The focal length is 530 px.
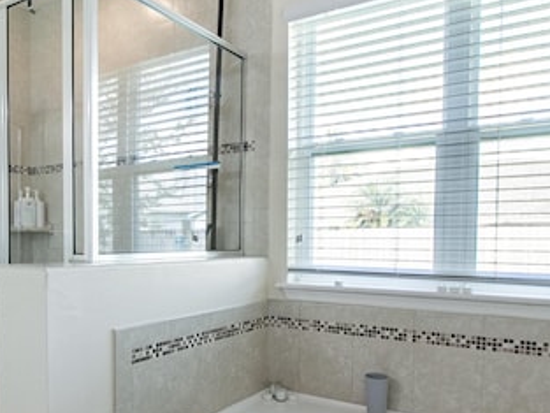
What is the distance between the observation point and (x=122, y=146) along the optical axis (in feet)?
6.18

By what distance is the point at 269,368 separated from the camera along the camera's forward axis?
2406mm

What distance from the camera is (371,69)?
2.35 meters

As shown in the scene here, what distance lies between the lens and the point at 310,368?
2.33 metres

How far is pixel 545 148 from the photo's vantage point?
2.05 meters

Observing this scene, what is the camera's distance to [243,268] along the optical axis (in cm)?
223

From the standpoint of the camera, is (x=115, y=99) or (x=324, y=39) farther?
(x=324, y=39)

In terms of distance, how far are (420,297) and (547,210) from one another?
0.52m

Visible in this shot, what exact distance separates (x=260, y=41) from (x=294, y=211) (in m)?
0.80

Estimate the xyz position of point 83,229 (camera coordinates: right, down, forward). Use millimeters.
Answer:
(-638, 74, 1672)

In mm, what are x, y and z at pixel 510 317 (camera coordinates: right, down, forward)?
(824, 408, 2008)

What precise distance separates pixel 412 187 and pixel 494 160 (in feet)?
0.97

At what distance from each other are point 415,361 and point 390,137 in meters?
0.90

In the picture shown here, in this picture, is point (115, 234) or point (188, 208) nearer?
point (115, 234)

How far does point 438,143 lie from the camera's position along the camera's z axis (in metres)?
2.21

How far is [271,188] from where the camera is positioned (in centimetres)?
247

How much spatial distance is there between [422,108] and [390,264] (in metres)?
0.63

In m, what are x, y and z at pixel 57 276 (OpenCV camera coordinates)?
(-0.59, 0.19, 1.35)

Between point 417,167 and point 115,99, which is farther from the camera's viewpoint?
point 417,167

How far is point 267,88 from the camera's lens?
8.24ft

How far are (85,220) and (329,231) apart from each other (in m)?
1.11
